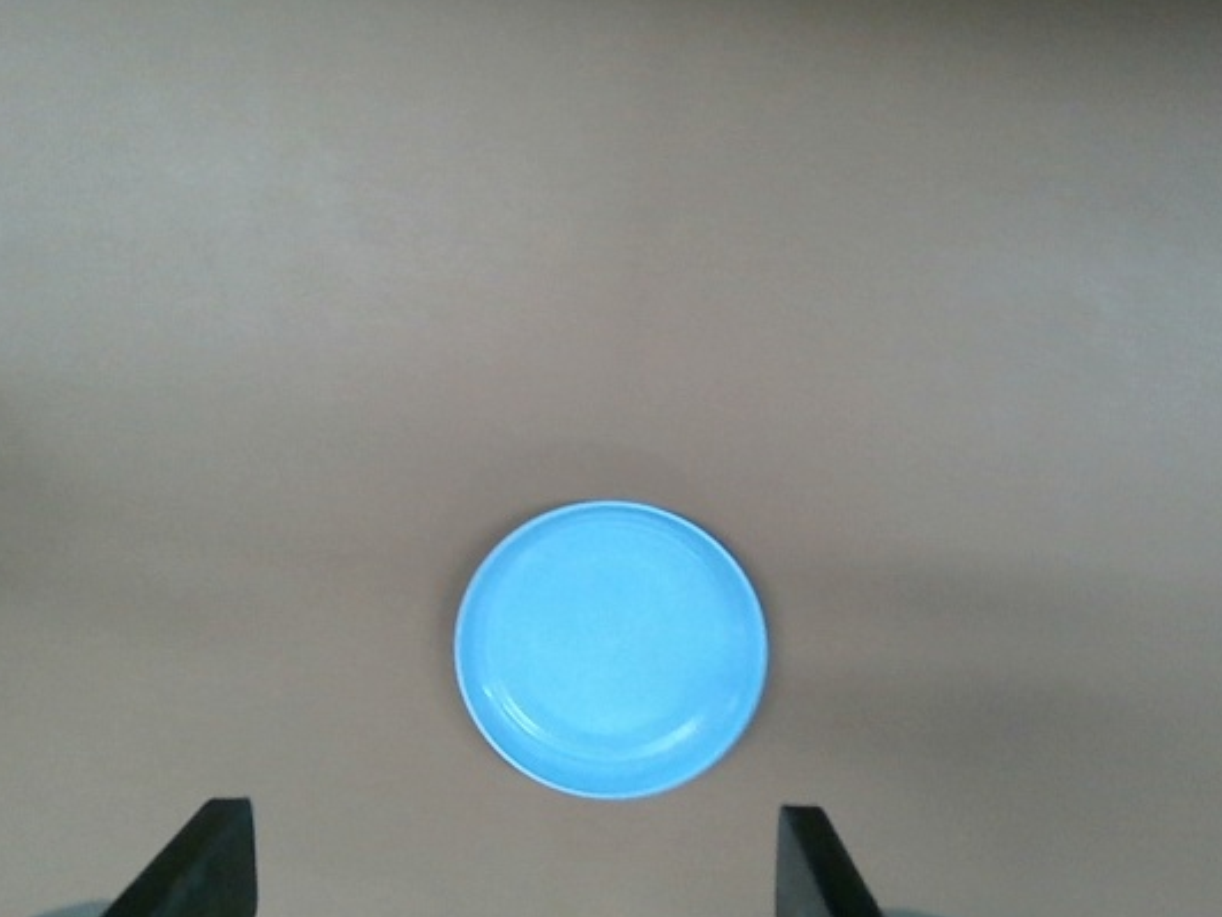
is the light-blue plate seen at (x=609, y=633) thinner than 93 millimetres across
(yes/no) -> no
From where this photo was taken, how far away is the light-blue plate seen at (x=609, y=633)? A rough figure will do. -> Depth: 58 centimetres.
